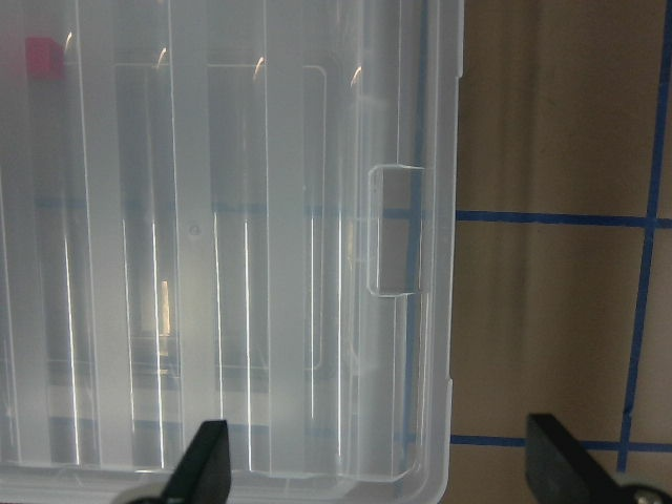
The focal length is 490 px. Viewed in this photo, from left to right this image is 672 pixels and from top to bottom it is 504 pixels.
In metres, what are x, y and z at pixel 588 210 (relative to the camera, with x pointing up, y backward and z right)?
(0.041, -0.487, 0.250)

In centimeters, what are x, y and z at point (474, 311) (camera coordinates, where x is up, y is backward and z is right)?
(-6.1, -50.3, 14.0)

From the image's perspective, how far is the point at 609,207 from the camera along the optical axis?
48.6 centimetres

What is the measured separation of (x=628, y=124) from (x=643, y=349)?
0.229 metres

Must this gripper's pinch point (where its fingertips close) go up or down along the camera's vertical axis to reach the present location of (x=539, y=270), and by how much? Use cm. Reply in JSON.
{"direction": "up", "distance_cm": 3.9}

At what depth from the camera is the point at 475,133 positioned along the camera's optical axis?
0.480 meters

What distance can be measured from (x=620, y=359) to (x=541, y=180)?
20.6cm

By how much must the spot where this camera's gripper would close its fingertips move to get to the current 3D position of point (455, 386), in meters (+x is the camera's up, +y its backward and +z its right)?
(-0.084, -0.353, 0.111)

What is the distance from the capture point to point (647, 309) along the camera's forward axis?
498 mm

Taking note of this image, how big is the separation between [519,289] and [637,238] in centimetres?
12.7

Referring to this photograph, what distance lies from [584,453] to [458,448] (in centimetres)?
43.8

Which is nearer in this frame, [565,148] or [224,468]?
[224,468]

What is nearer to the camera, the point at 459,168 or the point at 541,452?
the point at 541,452

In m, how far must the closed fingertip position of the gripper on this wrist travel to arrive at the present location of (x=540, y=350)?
0.401

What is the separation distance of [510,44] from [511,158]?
0.353 ft

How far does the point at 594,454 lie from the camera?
0.519 metres

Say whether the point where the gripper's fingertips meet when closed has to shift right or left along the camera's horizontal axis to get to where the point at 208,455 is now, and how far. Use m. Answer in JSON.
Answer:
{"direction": "left", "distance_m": 0.045}

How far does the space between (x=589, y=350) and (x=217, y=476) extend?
47.6 centimetres

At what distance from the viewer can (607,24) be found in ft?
1.523

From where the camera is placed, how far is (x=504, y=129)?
479 millimetres

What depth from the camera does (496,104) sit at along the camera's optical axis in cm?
47.6

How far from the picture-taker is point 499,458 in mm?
522

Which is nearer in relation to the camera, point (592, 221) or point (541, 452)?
point (541, 452)

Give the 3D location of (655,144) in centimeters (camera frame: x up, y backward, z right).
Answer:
(10.6, -47.7, 31.2)

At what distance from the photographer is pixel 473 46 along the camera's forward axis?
47.0 centimetres
